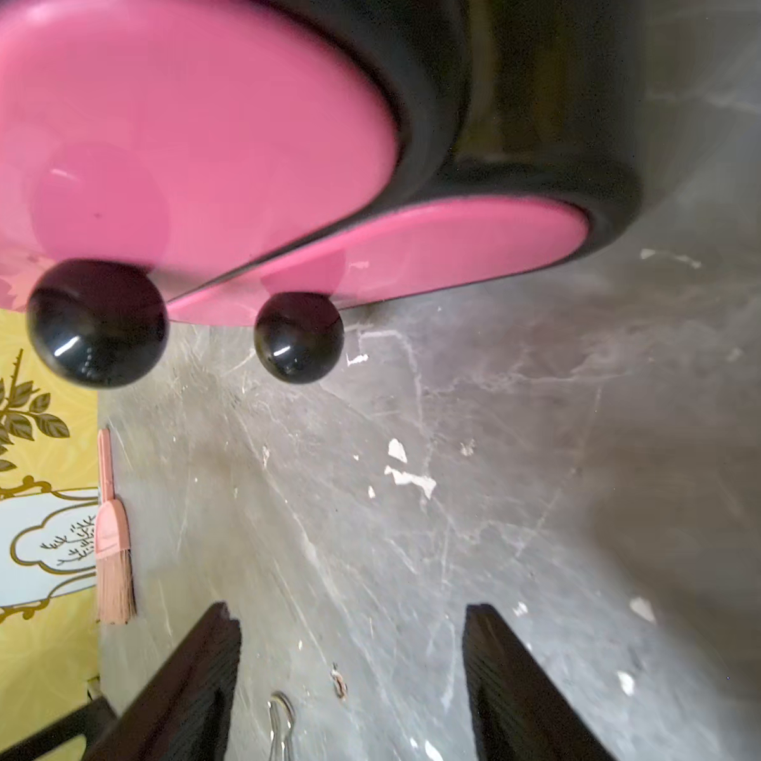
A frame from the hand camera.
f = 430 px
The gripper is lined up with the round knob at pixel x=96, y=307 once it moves 5 cm to the left and 6 cm up.
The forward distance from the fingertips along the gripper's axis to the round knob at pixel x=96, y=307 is 3 cm.
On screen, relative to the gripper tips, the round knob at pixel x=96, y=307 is higher.
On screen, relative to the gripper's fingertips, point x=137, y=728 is lower.
